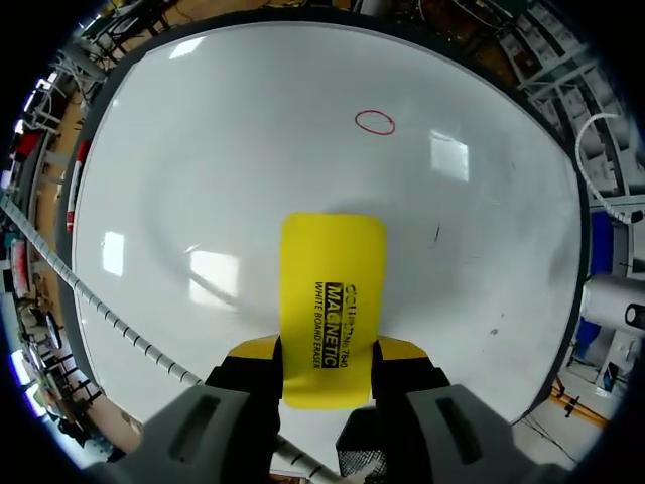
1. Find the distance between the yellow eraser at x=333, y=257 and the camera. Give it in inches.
3.7 inches
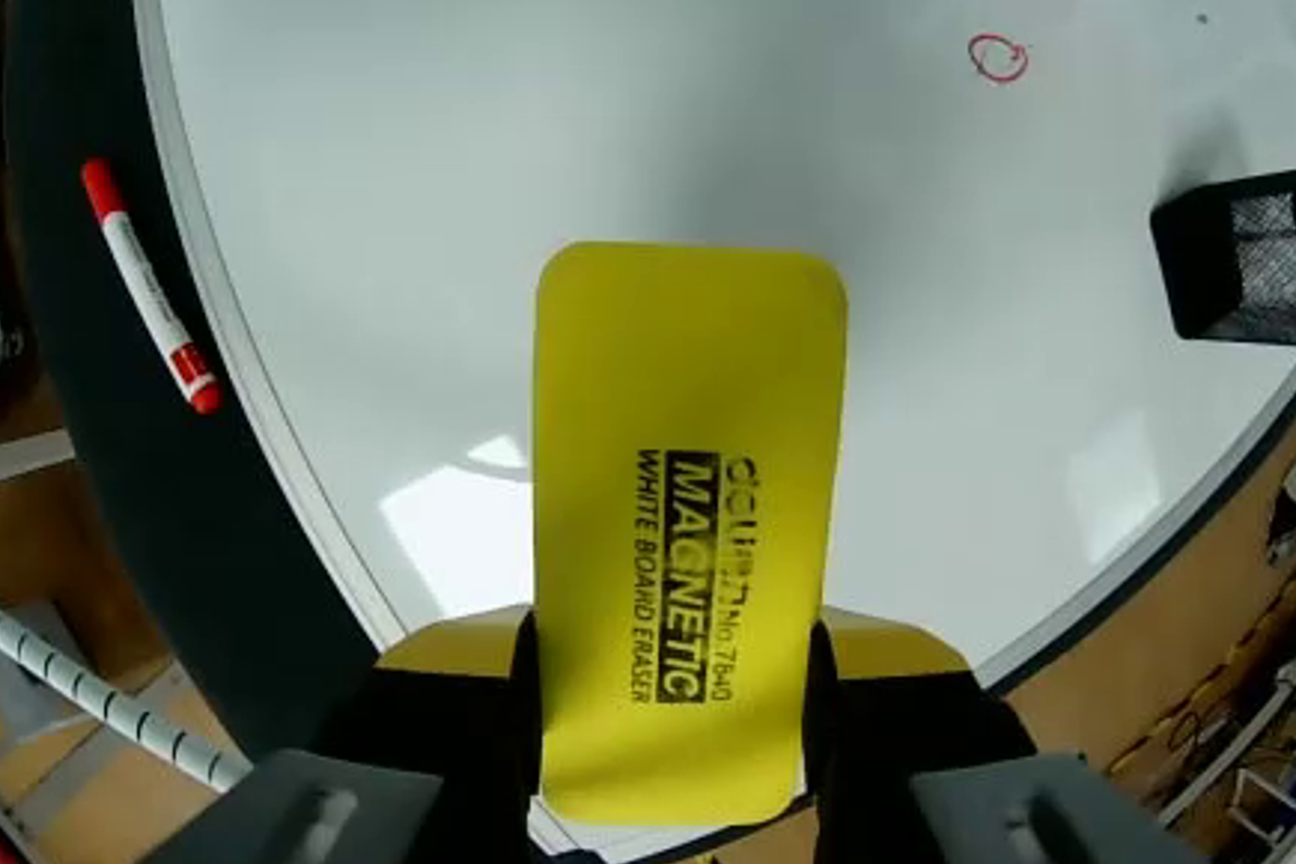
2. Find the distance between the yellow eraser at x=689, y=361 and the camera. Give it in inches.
3.7 inches
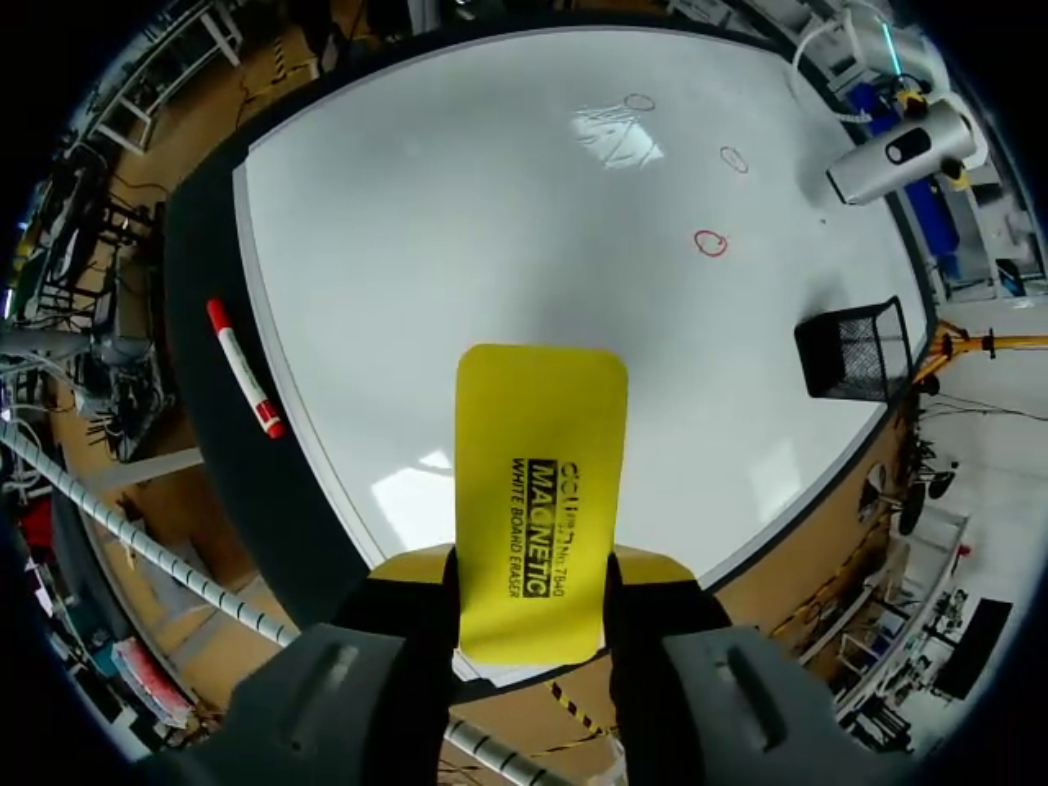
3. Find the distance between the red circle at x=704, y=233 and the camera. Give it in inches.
9.3 inches
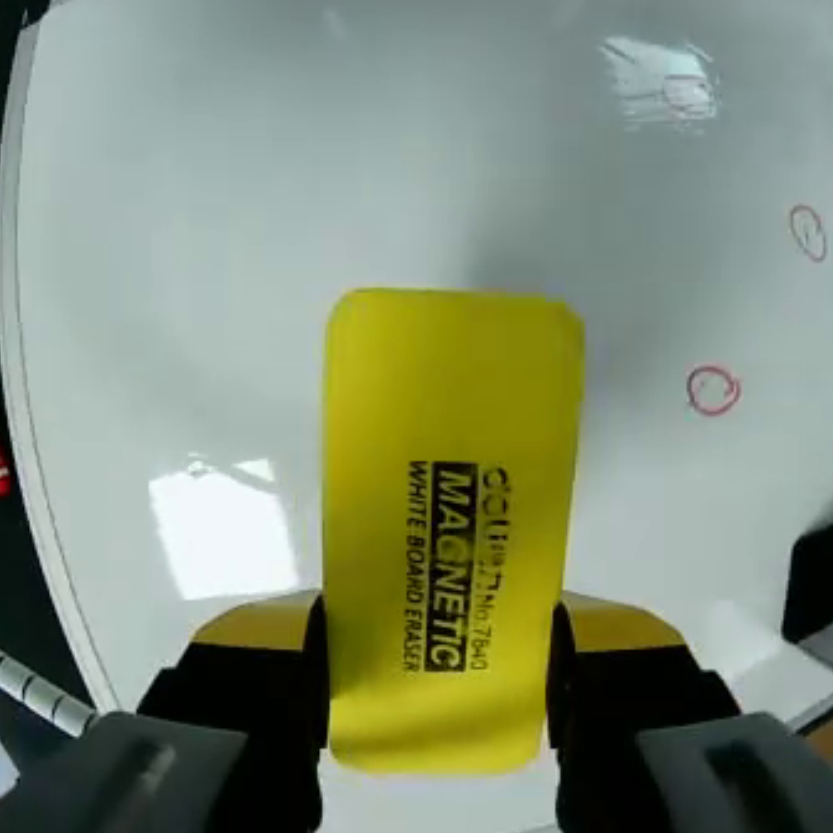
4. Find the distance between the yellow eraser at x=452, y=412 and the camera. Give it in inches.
3.7 inches
